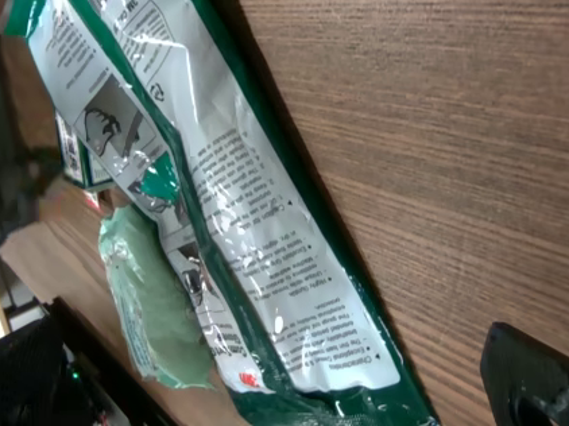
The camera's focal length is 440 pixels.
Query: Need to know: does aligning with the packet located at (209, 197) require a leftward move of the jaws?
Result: Yes.
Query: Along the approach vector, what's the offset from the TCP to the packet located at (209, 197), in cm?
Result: 9.6 cm.
